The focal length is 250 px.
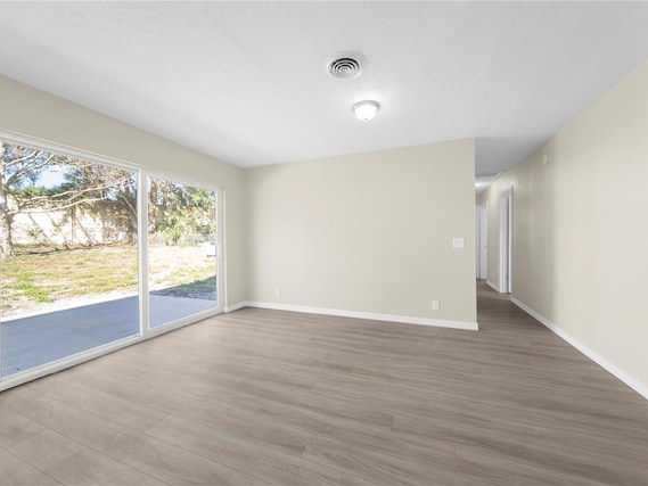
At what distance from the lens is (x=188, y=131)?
314 centimetres

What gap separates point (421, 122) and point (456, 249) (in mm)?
1720

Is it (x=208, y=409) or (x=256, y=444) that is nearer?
(x=256, y=444)

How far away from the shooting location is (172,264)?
3.67 m

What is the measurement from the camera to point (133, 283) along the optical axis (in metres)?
3.16

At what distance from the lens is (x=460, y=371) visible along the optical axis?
7.57 ft

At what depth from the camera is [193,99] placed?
240cm

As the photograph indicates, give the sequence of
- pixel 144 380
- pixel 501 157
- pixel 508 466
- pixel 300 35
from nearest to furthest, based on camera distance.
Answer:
pixel 508 466 → pixel 300 35 → pixel 144 380 → pixel 501 157

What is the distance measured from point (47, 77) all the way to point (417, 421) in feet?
12.7

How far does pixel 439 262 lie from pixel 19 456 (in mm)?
4054

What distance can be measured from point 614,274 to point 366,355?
237 cm

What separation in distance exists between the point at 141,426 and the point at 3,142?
2589 millimetres

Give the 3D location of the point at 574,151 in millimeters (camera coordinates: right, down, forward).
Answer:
(2781, -1013, 2775)

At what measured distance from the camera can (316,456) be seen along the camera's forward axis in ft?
4.66

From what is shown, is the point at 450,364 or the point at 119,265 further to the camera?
the point at 119,265

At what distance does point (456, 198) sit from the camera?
11.2 ft

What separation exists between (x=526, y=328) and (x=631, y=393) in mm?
1459

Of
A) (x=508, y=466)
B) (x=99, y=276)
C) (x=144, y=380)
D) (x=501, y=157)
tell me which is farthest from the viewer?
(x=501, y=157)

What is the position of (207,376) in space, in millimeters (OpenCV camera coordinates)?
(-1052, 1207, 2311)

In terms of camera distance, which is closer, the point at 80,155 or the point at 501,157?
the point at 80,155

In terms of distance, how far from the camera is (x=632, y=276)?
204cm

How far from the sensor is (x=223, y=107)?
100 inches

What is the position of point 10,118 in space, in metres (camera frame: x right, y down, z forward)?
(-2.59, -1.03, 2.13)
